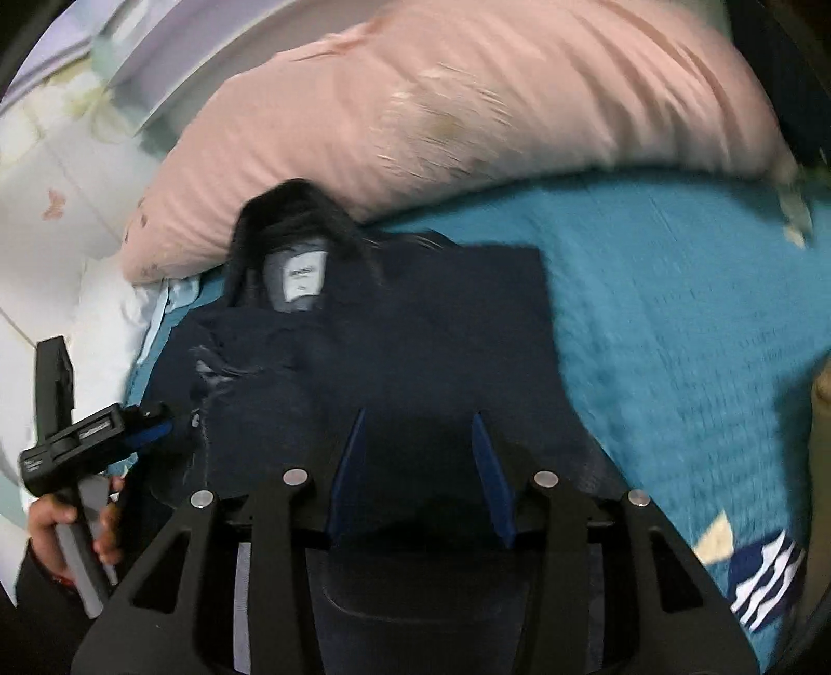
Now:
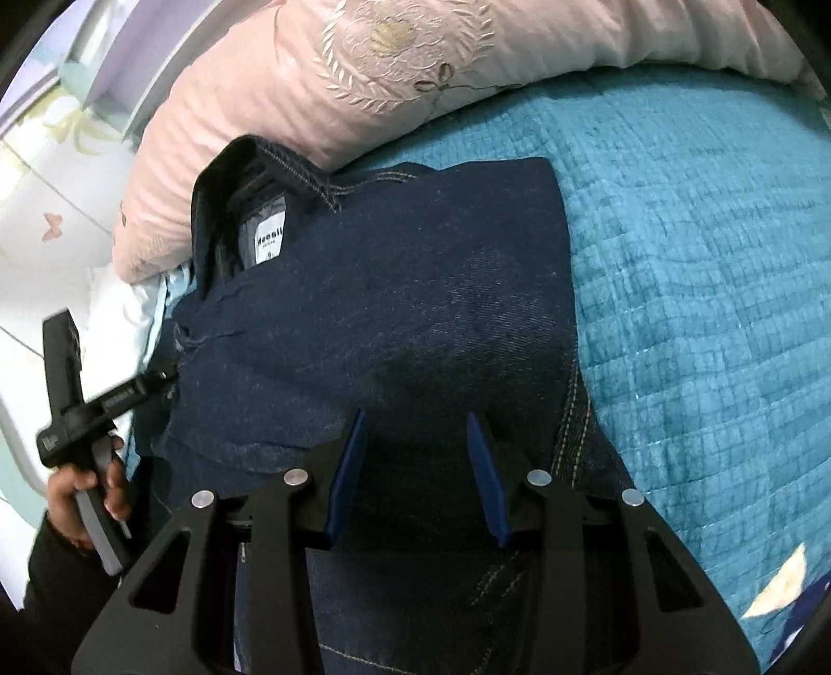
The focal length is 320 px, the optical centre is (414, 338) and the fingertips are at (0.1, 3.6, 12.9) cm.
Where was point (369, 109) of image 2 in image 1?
[408, 182]
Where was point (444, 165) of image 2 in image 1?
[461, 238]
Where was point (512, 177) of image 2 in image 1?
[514, 260]
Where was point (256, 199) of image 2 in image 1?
[292, 235]
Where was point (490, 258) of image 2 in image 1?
[495, 318]
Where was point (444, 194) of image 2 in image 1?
[462, 266]
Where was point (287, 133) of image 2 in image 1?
[335, 186]
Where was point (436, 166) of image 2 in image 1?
[454, 238]
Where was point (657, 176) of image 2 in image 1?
[618, 265]
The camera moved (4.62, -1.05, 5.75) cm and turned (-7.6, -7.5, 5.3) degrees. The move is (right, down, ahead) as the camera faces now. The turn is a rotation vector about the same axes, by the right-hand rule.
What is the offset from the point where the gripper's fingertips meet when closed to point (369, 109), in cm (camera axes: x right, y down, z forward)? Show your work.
In image 1: (408, 182)
Lens distortion: too large to triangulate
Depth ≈ 18.7 cm
Right of the camera ≈ -3.3 cm
Down from the camera ≈ -16.6 cm
From the fingertips = (right, down, depth) - fingertips = (-3.3, -16.6, 18.7) - (0.1, 3.6, 12.9) = (-3.4, -20.2, 5.8) cm
If I closed now, would that point be between the fingertips? no
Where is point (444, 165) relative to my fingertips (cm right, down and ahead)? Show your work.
In image 1: (461, 238)
Lens distortion: large, but it mostly cancels out here
Corrected for the turn = (461, 238) rotated by (7.6, 7.5, -5.3) degrees = (496, 179)
Disparity in x = 496 - 444 = 52 px
Pixels from centre = 496 - 414 = 82 px
Depth = (focal length · move right - pixels from centre · move ahead) / disparity = (320 · 4.62 - 82 · 5.75) / 52 = (1478.4 - 471.5) / 52 = 1006.9 / 52 = 19.4 cm
Right of the camera ≈ 2.0 cm
Down from the camera ≈ -11.8 cm
From the fingertips = (right, down, depth) - fingertips = (2.0, -11.8, 19.4) - (0.1, 3.6, 12.9) = (1.9, -15.4, 6.5) cm
If I closed now, would that point be between the fingertips? no
